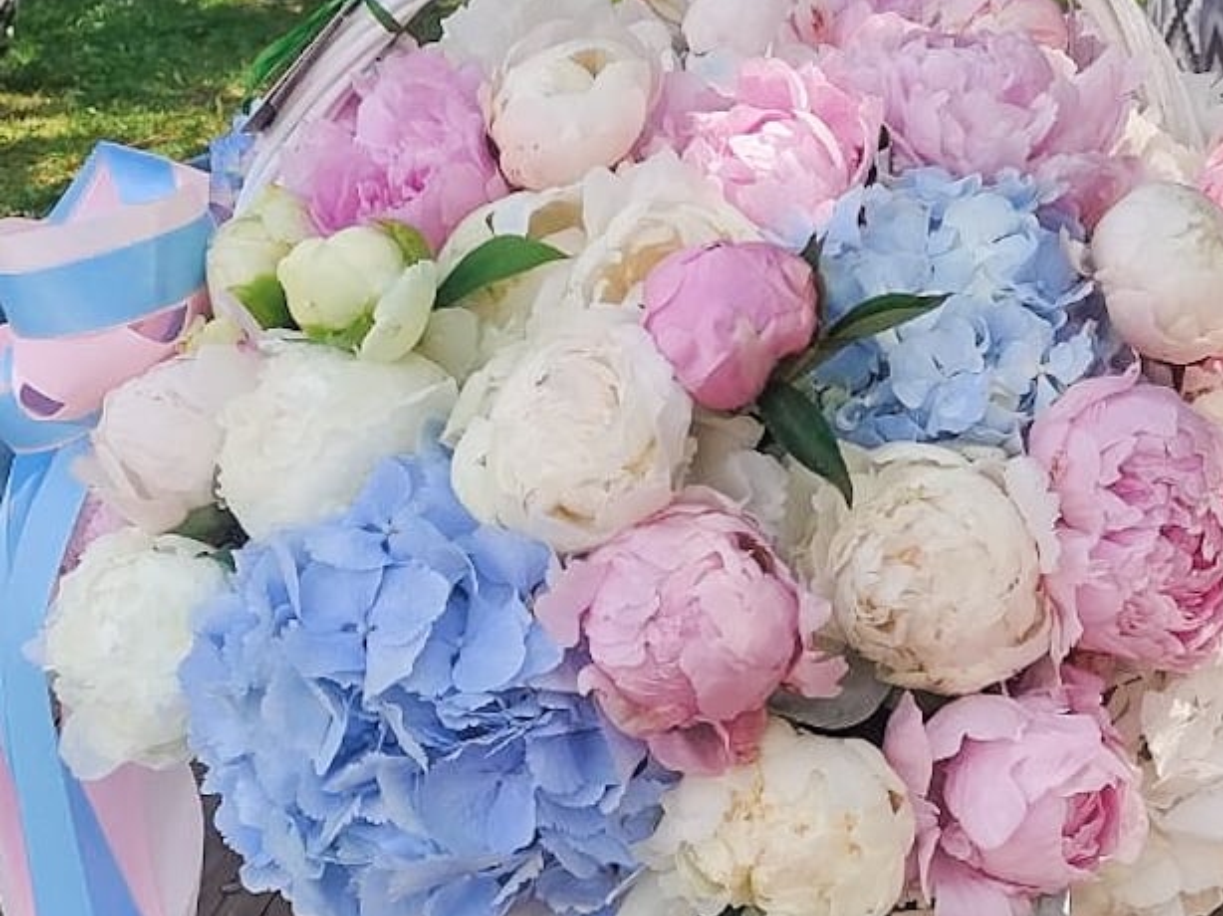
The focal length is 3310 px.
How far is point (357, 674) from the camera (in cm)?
114.1
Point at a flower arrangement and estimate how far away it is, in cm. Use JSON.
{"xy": [775, 482], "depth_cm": 119.3}
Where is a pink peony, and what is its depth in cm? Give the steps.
Position in the image: (692, 630)
Endpoints: (584, 558), (831, 693)
Size in the image = √((831 − 584)² + (693 − 558)²) = 281 px
True size ≈ 9.6 cm
Distance from the camera = focal length × true size / size in the image = 3310 × 9.6 / 281 = 113.1 cm
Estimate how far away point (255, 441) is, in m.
1.200
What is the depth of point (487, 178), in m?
1.297
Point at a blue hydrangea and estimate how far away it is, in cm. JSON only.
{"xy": [409, 725], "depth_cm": 113.9}
